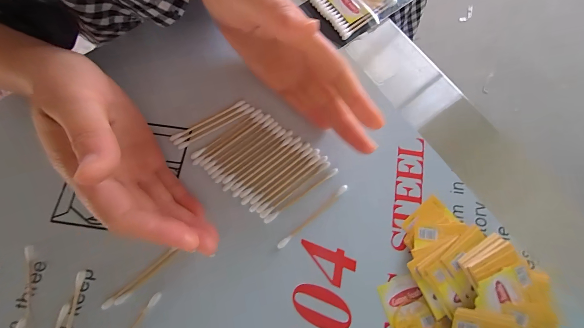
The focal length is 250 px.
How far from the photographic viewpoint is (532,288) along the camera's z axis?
17.8 centimetres

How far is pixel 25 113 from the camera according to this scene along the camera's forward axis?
307 mm

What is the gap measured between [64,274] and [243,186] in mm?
147

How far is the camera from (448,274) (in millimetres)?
182

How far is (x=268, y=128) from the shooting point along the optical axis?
21.2 cm

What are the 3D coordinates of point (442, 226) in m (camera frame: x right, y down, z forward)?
(0.117, 0.049, 0.193)

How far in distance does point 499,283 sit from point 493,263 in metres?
0.013

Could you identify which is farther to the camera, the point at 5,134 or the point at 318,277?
the point at 5,134

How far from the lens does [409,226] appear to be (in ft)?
0.642

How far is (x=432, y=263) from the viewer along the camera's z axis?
18.4cm

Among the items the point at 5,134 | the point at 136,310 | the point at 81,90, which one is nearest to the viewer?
the point at 81,90

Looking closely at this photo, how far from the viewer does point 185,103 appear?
264 mm

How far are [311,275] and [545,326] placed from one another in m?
0.165

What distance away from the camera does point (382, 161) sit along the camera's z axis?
0.210 meters

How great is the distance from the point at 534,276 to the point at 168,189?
10.92 inches

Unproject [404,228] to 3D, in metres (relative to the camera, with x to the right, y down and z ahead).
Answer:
(0.089, 0.051, 0.196)

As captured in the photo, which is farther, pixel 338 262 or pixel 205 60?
pixel 205 60

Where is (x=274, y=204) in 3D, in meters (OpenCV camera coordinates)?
(-0.014, 0.032, 0.198)

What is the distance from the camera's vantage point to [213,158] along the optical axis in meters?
0.205

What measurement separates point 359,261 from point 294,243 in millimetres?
52

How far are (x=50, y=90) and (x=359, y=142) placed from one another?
18.3cm

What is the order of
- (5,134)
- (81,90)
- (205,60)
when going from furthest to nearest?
(5,134) → (205,60) → (81,90)
